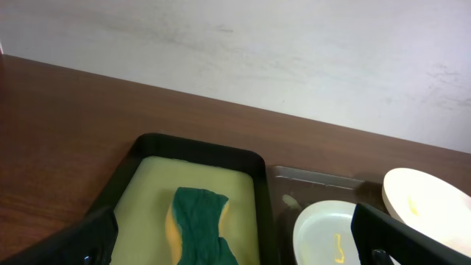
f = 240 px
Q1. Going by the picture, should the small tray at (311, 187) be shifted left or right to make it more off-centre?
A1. Right.

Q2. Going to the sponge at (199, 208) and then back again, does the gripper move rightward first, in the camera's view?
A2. No.

